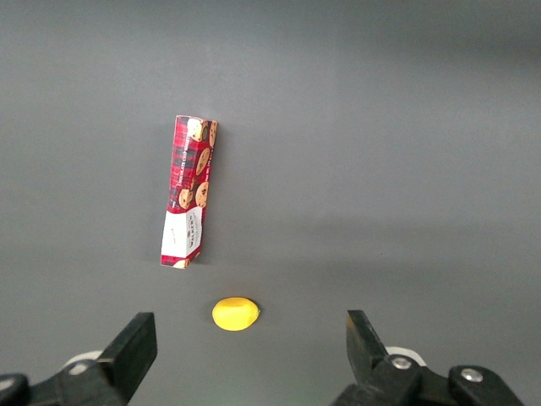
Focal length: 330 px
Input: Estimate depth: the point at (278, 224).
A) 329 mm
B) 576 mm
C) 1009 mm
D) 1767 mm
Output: B
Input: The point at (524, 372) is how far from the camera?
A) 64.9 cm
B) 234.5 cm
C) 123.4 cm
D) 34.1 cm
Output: A
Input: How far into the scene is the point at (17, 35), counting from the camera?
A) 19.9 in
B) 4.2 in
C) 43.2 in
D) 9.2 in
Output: A
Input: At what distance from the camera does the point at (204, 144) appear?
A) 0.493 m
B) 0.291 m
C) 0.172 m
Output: A
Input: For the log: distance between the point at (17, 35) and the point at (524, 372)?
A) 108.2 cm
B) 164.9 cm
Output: A
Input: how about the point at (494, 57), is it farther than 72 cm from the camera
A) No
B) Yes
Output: A
